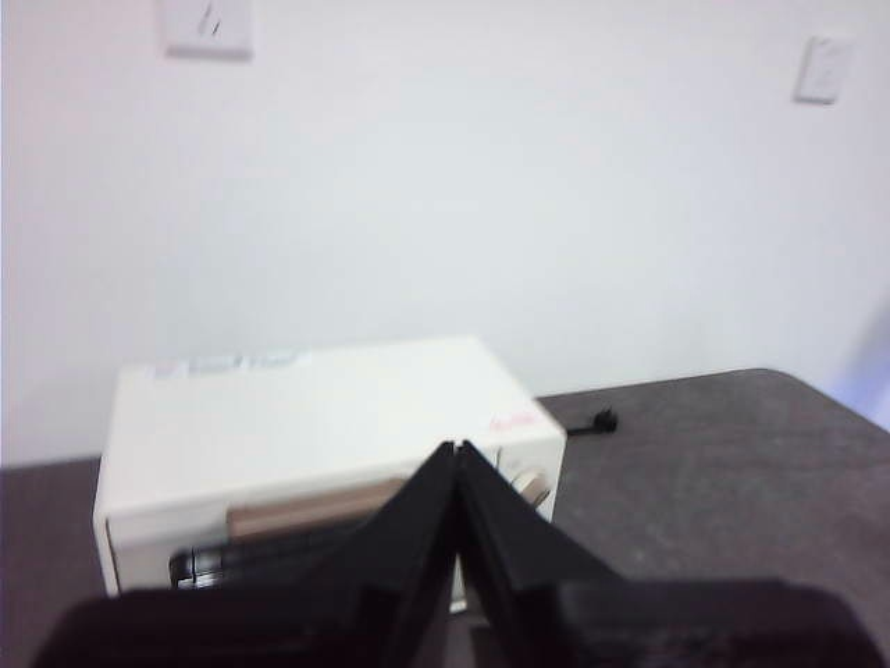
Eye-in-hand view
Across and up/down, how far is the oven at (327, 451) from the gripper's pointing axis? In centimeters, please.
left by 10 / down by 18

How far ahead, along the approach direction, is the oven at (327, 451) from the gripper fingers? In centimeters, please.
32

